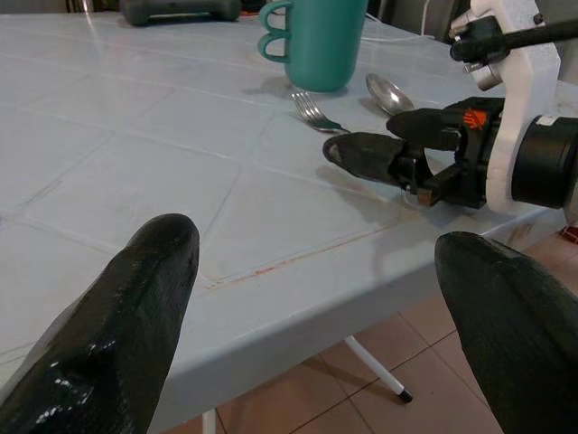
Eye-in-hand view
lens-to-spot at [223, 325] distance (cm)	15
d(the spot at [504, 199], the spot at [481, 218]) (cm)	3
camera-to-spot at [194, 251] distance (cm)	10
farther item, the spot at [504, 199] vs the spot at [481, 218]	spot at [481, 218]
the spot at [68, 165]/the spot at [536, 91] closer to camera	spot at [536, 91]
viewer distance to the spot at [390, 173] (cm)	22
